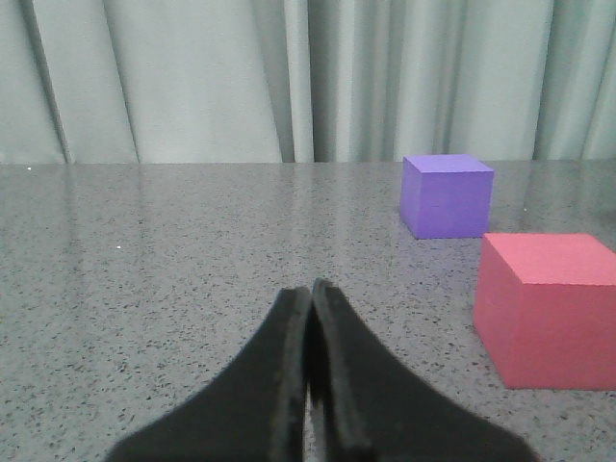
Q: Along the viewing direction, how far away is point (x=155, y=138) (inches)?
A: 25.3in
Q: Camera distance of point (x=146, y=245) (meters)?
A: 0.396m
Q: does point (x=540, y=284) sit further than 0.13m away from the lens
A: Yes
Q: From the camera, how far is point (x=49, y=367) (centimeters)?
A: 25.1cm
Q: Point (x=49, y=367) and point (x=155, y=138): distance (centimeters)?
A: 43.7cm
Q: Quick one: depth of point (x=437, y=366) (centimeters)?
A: 24.9cm
